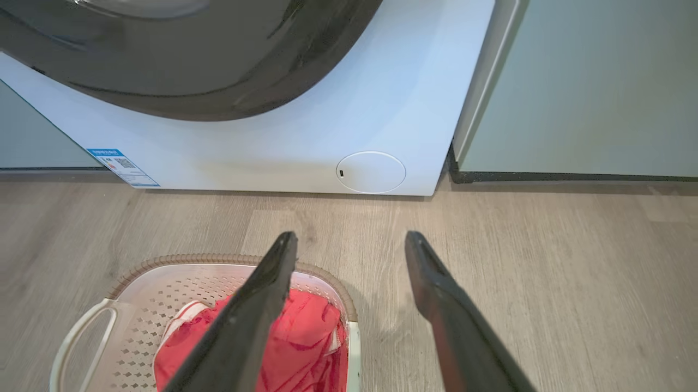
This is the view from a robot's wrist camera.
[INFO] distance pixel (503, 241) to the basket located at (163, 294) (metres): 0.518
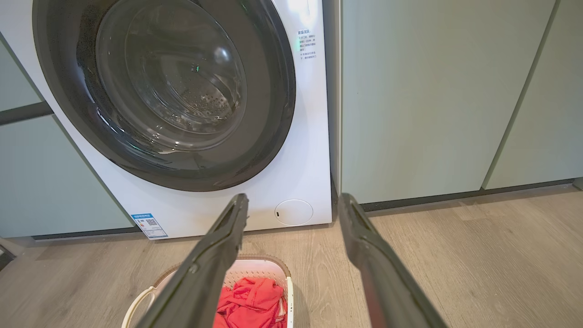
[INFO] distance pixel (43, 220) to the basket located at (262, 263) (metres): 0.779
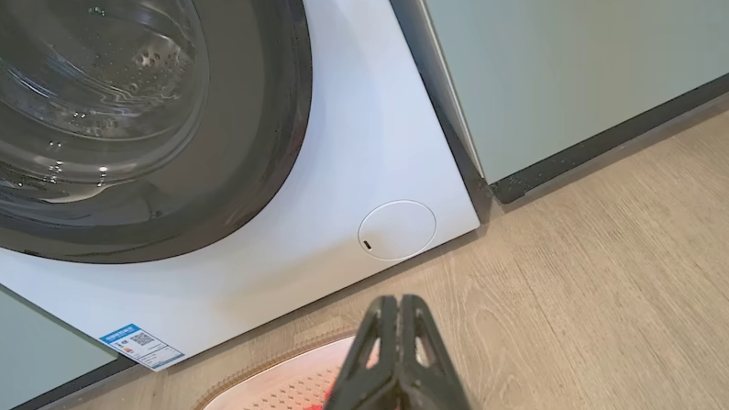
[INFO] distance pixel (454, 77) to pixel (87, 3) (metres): 0.372
